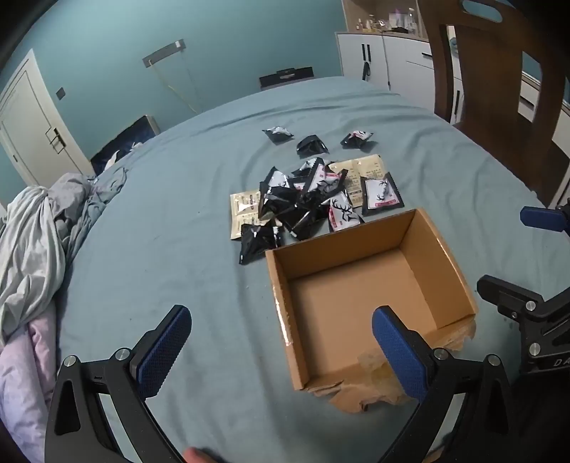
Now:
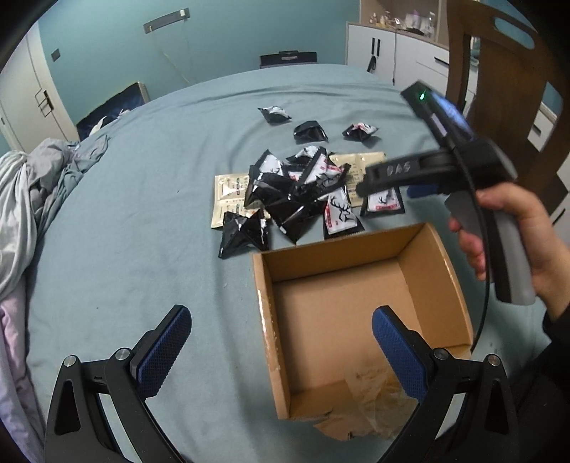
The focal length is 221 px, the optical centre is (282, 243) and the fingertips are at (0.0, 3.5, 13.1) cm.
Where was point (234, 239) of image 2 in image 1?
[251, 246]
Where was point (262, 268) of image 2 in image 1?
[274, 263]
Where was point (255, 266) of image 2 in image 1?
[268, 262]
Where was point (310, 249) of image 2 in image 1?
[315, 243]
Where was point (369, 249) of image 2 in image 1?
[370, 240]
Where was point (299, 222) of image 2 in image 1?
[307, 226]
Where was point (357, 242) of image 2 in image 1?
[355, 234]
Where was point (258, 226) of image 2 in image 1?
[271, 233]
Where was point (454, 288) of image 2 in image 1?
[450, 263]
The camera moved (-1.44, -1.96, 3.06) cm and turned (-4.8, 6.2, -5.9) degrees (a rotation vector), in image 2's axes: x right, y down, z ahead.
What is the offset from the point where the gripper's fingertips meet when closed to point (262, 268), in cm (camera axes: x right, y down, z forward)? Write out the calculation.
In image 1: (274, 263)
Lens distortion: small
Corrected for the turn = (274, 263) rotated by (4.8, -6.2, 5.9) degrees = (249, 242)
Parallax in y = 242 - 268 = -26 px
Pixels from centre = 242 - 243 = -1 px
Depth = (focal length * move down - pixels from centre * move ahead) / parallax = (221 * (-1.96) - (-1) * 3.06) / (-26) = (-433.16 - (-3.06)) / (-26) = -430.1 / (-26) = 16.5 cm
Right of the camera = (x - centre x) * depth / focal length = (262 - 282) * 16.5 / 221 = -1.5 cm
Down from the camera = (y - centre y) * depth / focal length = (268 - 243) * 16.5 / 221 = 1.9 cm
Offset = (right, down, depth) - fingertips = (-1.5, 1.9, 16.5) - (0.0, 3.5, 13.1) = (-1.5, -1.6, 3.4) cm
Is that point where the fingertips would close? no
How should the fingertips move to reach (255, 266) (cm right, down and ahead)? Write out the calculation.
In image 1: (268, 262)
Lens distortion: small
Corrected for the turn = (268, 262) rotated by (4.8, -6.2, 5.9) degrees = (243, 241)
Parallax in y = 241 - 266 = -25 px
Pixels from centre = 241 - 243 = -2 px
Depth = (focal length * move down - pixels from centre * move ahead) / parallax = (221 * (-1.96) - (-2) * 3.06) / (-25) = (-433.16 - (-6.12)) / (-25) = -427.04 / (-25) = 17.1 cm
Right of the camera = (x - centre x) * depth / focal length = (255 - 282) * 17.1 / 221 = -2.1 cm
Down from the camera = (y - centre y) * depth / focal length = (266 - 243) * 17.1 / 221 = 1.8 cm
Offset = (right, down, depth) - fingertips = (-2.1, 1.8, 17.1) - (0.0, 3.5, 13.1) = (-2.1, -1.7, 4.0) cm
Is that point where the fingertips would close? no
